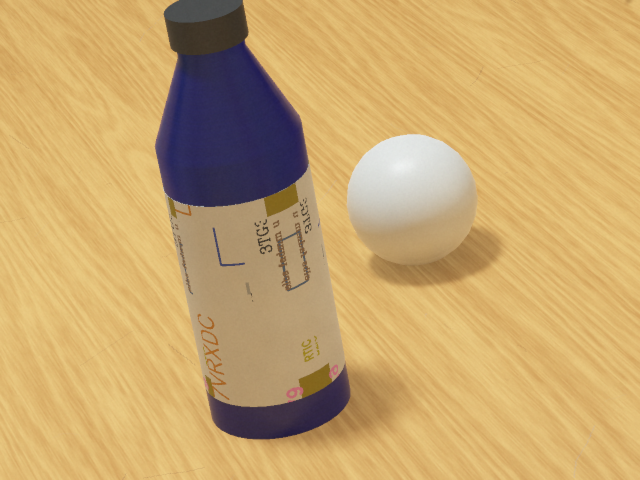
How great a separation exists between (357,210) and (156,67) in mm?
313

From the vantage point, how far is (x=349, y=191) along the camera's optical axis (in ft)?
3.633

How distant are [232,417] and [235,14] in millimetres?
164

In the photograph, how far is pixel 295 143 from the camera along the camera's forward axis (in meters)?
0.968

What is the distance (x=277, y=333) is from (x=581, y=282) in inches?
6.27

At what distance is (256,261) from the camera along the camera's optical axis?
3.190ft

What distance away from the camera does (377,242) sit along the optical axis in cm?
109.9

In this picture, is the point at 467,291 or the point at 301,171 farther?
the point at 467,291

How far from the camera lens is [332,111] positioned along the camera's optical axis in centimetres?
129.0

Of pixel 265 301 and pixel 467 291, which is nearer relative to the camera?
pixel 265 301

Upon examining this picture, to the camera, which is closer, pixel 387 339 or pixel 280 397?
pixel 280 397

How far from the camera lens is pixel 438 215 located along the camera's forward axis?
3.572ft

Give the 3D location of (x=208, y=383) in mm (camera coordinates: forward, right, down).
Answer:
(1012, -44, 57)

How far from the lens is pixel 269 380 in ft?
3.262

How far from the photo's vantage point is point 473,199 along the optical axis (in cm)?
110.3

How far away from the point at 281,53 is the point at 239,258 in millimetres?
415

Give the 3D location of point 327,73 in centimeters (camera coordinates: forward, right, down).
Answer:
(133.6, 0.4, -8.7)
